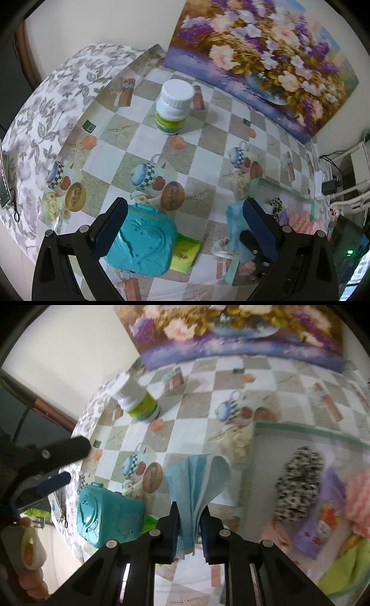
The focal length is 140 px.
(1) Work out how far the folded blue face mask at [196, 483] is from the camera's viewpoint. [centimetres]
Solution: Its depth is about 11.3 centimeters.
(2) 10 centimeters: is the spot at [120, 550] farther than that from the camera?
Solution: no
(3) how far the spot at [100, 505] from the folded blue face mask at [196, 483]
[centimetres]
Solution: Straight line: 12.2 centimeters.
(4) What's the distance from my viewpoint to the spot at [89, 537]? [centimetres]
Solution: 13.7 centimeters from the camera.
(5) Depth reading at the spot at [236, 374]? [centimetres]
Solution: It's about 23.6 centimeters away.
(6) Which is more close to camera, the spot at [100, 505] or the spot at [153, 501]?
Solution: The spot at [100, 505], it seems.
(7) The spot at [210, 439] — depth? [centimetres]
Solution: I'd say 21.5 centimeters.
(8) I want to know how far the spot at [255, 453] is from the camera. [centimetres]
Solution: 17.7 centimeters, roughly.
